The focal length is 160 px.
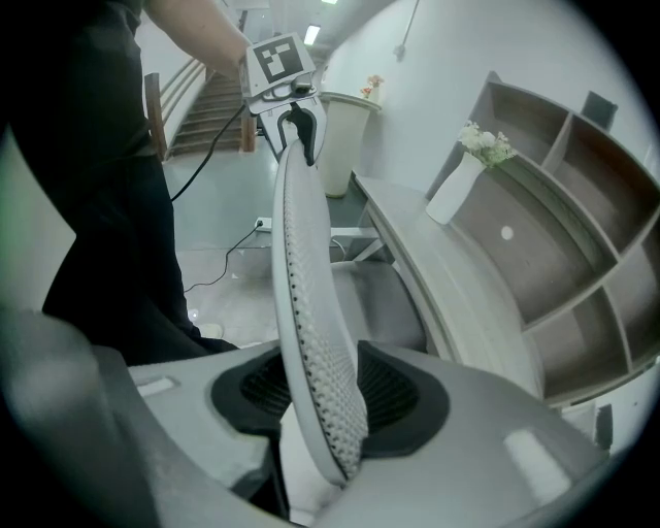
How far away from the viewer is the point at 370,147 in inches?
48.09

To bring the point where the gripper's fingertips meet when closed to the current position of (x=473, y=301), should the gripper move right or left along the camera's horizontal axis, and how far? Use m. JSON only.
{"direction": "right", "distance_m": 0.336}

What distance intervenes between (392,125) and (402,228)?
44.58 inches

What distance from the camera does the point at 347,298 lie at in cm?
57.9

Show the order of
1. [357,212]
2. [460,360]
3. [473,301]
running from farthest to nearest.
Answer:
1. [357,212]
2. [473,301]
3. [460,360]

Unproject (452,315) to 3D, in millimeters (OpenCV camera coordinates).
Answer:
(230, 98, 244)

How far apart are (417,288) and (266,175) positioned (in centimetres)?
157.8

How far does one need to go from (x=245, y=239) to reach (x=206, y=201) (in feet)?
1.976

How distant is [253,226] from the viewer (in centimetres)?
88.4

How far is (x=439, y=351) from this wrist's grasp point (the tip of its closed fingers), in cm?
32.4

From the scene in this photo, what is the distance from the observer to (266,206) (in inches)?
40.35

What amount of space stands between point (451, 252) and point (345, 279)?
39.1 cm

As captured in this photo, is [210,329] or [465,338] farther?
[210,329]

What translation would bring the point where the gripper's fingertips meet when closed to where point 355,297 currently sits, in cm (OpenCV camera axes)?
(9.9, 7.8, 48.1)

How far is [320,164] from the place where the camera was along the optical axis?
44.13 inches

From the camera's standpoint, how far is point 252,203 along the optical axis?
3.352ft

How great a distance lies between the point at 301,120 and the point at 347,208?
99.9 centimetres

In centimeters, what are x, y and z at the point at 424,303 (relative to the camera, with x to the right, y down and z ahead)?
(21.5, 9.2, 32.2)

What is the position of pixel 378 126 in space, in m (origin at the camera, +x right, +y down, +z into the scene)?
(0.411, -1.189, 1.050)

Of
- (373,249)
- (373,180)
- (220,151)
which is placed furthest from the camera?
(220,151)

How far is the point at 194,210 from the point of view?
87.2cm

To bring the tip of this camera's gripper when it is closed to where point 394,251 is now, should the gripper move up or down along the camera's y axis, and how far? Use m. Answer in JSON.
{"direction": "up", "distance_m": 0.089}

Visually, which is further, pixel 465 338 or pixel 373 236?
pixel 373 236

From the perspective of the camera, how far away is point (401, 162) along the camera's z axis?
2.949 feet

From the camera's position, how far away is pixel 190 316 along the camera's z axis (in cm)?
69.8

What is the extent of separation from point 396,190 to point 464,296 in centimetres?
45.0

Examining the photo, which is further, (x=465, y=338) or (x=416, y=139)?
(x=416, y=139)
